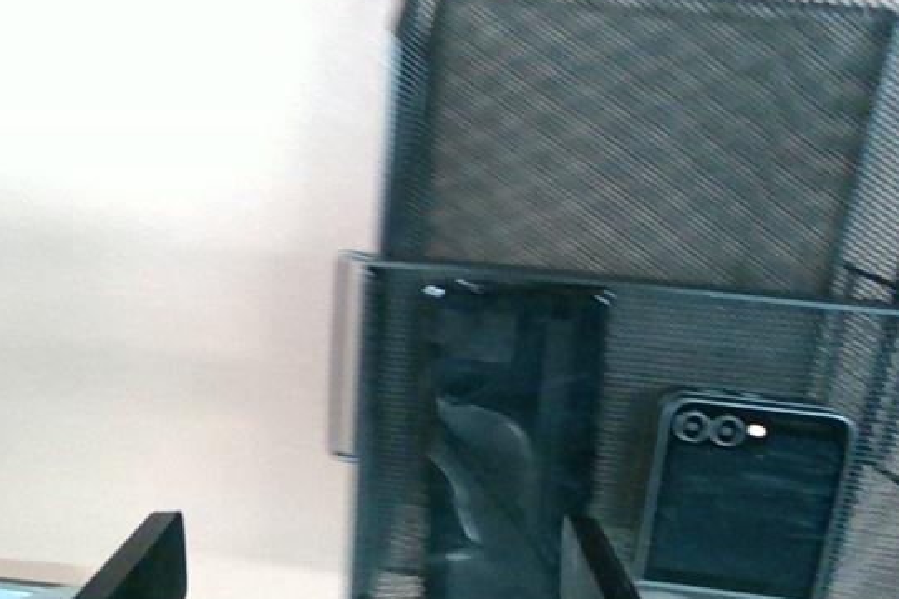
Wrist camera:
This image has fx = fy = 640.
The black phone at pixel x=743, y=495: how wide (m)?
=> 0.075 meters
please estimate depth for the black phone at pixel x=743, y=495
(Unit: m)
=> 0.251 meters
